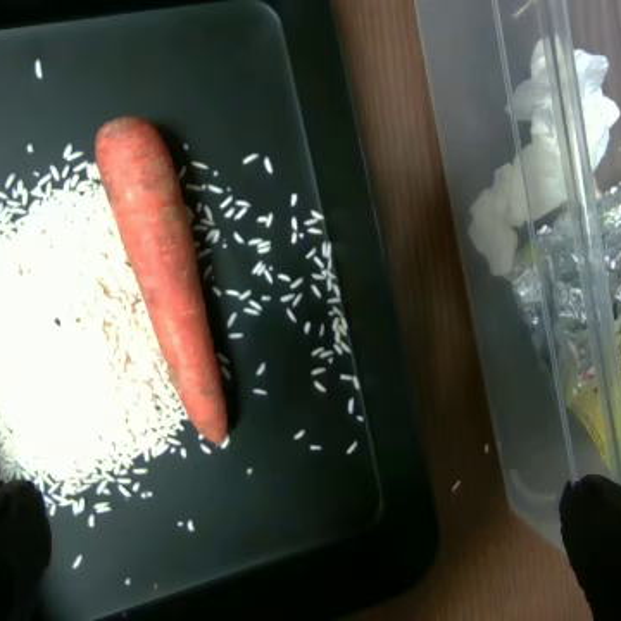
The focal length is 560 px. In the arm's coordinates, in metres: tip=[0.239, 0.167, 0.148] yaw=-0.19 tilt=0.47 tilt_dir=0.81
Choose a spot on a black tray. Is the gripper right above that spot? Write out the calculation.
Black tray: pixel (309, 542)
Going straight down, the gripper lands at: (209, 372)
Gap right in the picture ≈ 0.048 m
Gap up in the picture ≈ -0.087 m
Picture right, in the arm's axes = (cos(yaw), sin(yaw)) = (cos(-0.19), sin(-0.19)) = (0.982, -0.189)
Picture up, in the arm's axes = (-sin(yaw), cos(yaw)) = (0.189, 0.982)
Move = gap right × picture right + gap up × picture up = 0.048 × (0.982, -0.189) + (-0.087) × (0.189, 0.982) = (0.031, -0.095) m
Target = tip + move = (0.239, 0.167) + (0.031, -0.095) = (0.270, 0.072) m
Distance to move = √(0.031² + (-0.095)²) = 0.100 m
Lined up (within 0.02 m)? 0.100 ≥ 0.02, so no
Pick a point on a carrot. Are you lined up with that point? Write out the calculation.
Carrot: pixel (133, 156)
Going straight down, the gripper lands at: (209, 372)
Gap right in the picture ≈ -0.030 m
Gap up in the picture ≈ 0.086 m
Picture right, in the arm's axes = (cos(yaw), sin(yaw)) = (cos(-0.19), sin(-0.19)) = (0.982, -0.189)
Picture up, in the arm's axes = (-sin(yaw), cos(yaw)) = (0.189, 0.982)
Move = gap right × picture right + gap up × picture up = -0.030 × (0.982, -0.189) + 0.086 × (0.189, 0.982) = (-0.013, 0.090) m
Target = tip + move = (0.239, 0.167) + (-0.013, 0.090) = (0.226, 0.257) m
Distance to move = √((-0.013)² + 0.090²) = 0.091 m
Lined up (within 0.02 m)? 0.091 ≥ 0.02, so no
